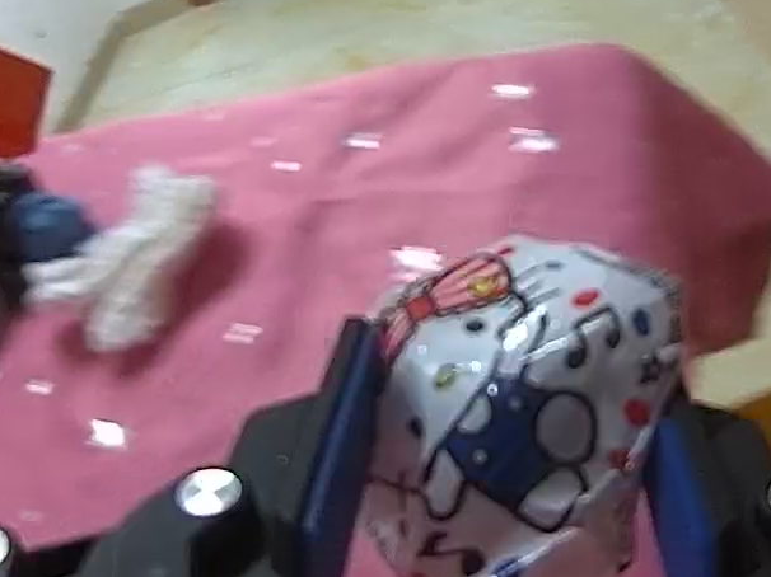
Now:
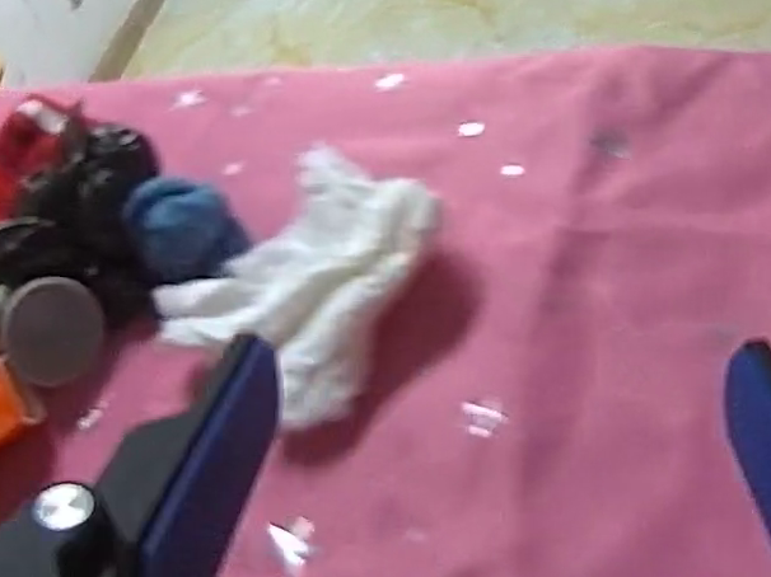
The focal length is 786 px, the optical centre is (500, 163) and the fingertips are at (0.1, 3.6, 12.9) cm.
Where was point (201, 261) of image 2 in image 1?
[63, 247]
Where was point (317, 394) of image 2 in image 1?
[136, 325]
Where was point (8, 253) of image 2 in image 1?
out of view
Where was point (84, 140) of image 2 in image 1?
out of view
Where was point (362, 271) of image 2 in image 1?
[163, 239]
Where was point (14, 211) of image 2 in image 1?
out of view
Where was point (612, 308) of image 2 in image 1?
[343, 249]
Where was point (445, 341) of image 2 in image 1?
[225, 283]
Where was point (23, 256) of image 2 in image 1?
out of view
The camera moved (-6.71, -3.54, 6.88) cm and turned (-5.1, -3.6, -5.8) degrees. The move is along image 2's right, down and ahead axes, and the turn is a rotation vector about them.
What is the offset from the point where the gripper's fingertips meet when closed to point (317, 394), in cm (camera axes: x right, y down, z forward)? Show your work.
Same point in image 1: (136, 325)
Lens distortion: noticeable, but triangulation still works here
Corrected for the turn = (136, 325) rotated by (5.1, 3.6, 5.8) degrees = (188, 216)
Parallax in y = 216 − 394 = -178 px
Pixels from centre = 216 − 163 = 53 px
Depth = (focal length × move down − pixels from centre × move ahead) / parallax = (786 × (-3.54) − 53 × 6.88) / (-178) = (-2782.44 − 364.64) / (-178) = -3147.08 / (-178) = 17.7 cm
Right of the camera ≈ -4.3 cm
Down from the camera ≈ 5.4 cm
From the fingertips = (right, down, depth) − fingertips = (-4.3, 5.4, 17.7) − (0.1, 3.6, 12.9) = (-4.4, 1.8, 4.8) cm
Would the fingertips close on that exact spot? no
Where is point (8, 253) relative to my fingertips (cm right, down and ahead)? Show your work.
Same point in image 1: out of view, so can't triangulate
Depth ≈ 20.4 cm
Right of the camera ≈ -15.0 cm
Down from the camera ≈ 2.7 cm
From the fingertips = (right, down, depth) − fingertips = (-15.0, 2.7, 20.4) − (0.1, 3.6, 12.9) = (-15.1, -0.9, 7.5) cm
Would the fingertips close on that exact spot? no
